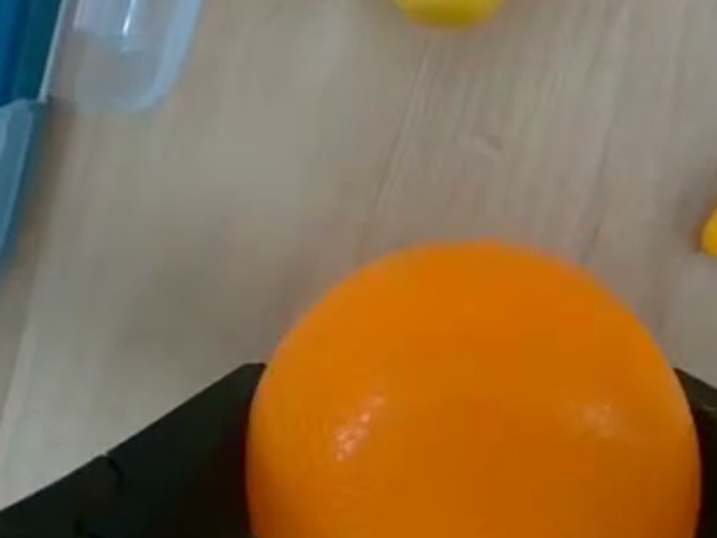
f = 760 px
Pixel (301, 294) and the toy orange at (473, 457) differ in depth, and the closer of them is the toy orange at (473, 457).
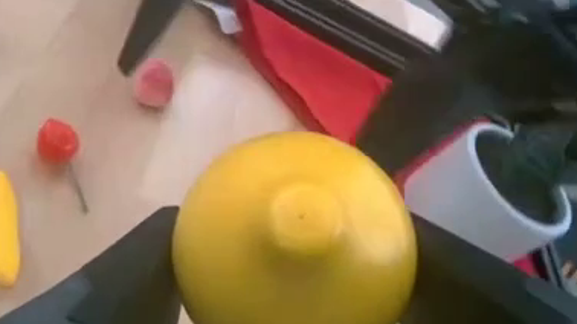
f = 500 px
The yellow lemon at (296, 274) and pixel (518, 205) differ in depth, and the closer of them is the yellow lemon at (296, 274).
